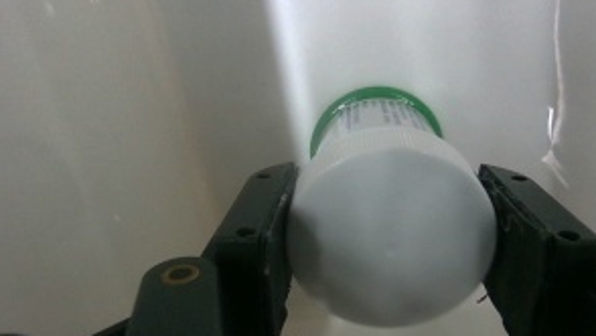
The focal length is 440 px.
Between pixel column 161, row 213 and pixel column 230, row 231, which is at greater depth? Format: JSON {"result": "pixel column 161, row 213"}
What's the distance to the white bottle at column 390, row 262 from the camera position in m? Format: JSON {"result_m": 0.083}
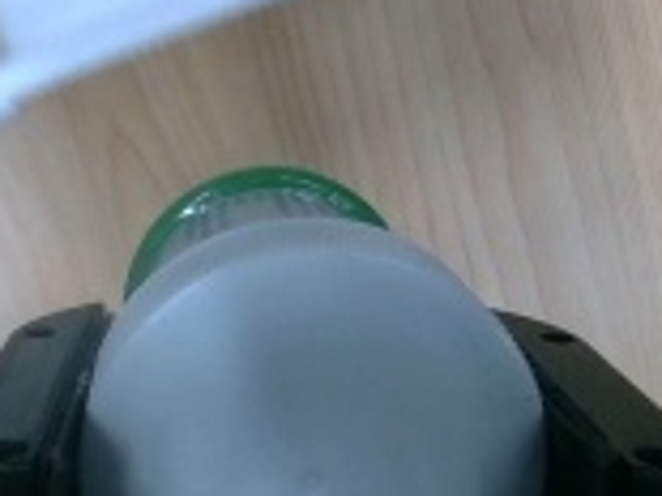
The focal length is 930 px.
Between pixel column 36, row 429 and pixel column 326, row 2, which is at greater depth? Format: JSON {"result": "pixel column 326, row 2"}
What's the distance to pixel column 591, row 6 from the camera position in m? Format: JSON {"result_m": 0.303}
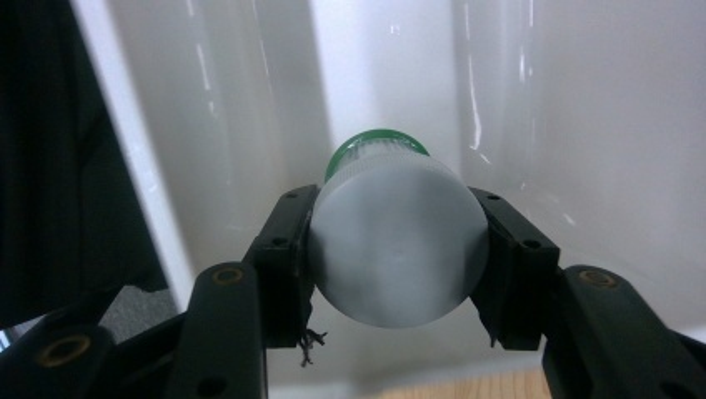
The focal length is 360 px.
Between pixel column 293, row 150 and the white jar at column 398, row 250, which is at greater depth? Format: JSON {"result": "pixel column 293, row 150"}
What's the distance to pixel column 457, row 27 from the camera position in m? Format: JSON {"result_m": 0.202}
